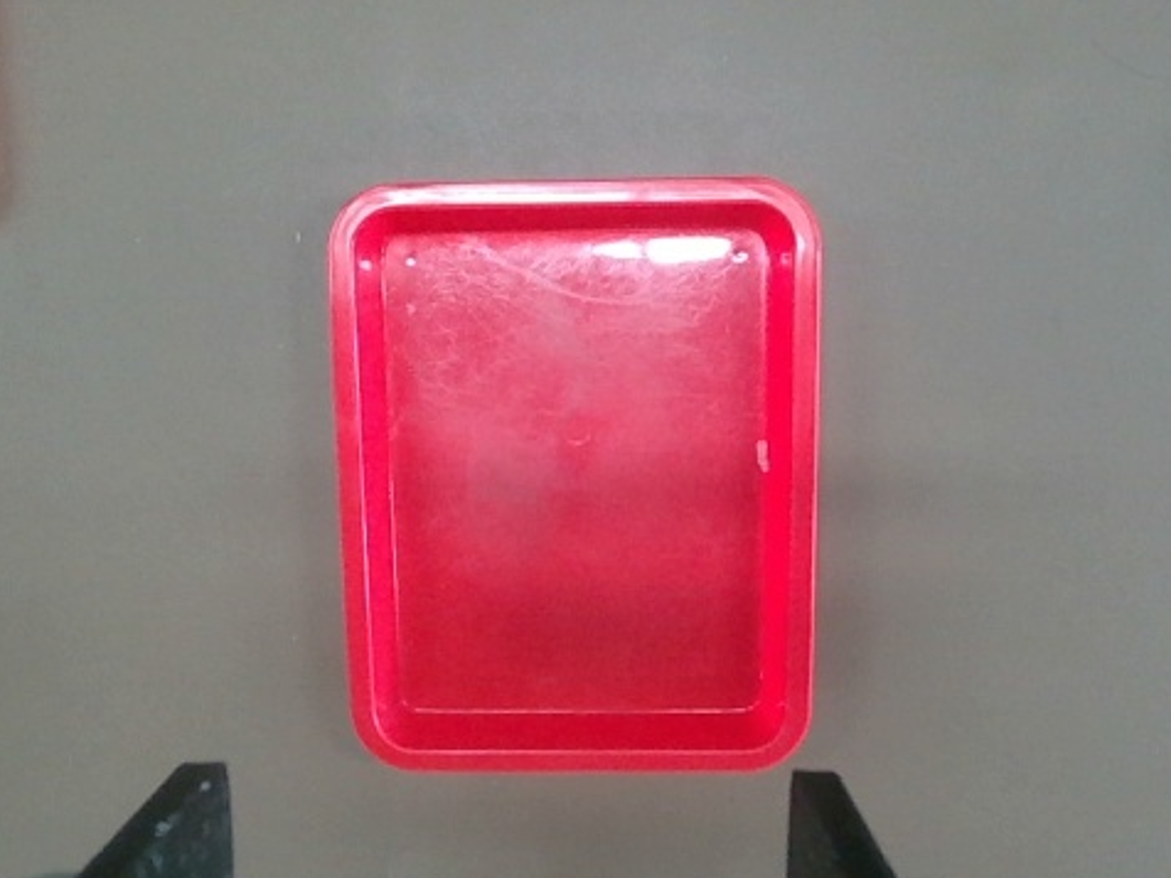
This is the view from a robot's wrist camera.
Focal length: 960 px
[INFO] the tray near 579,360 depth estimate (inches): 21.4
[INFO] the tray near 579,360 width (inches): 10.3
